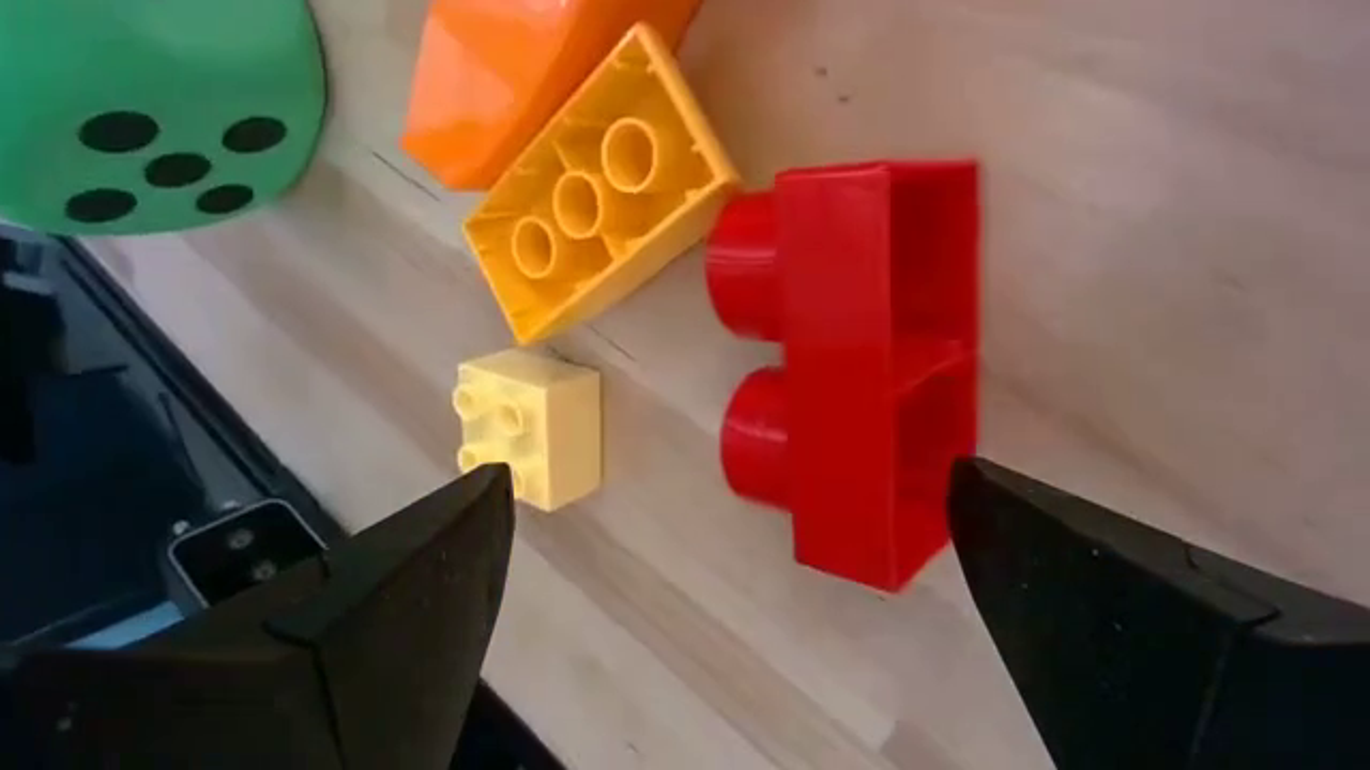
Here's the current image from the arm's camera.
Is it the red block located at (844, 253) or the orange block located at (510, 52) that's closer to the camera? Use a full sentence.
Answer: In the depth comparison of the red block located at (844, 253) and the orange block located at (510, 52), the closer one is the red block.
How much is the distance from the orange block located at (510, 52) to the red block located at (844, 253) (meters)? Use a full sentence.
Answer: A string stretched from the orange block located at (510, 52) to the red block located at (844, 253) would measure 0.074 meters.
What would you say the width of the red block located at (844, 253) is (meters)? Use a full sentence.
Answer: The breadth of the red block located at (844, 253) is about 0.039 meters.
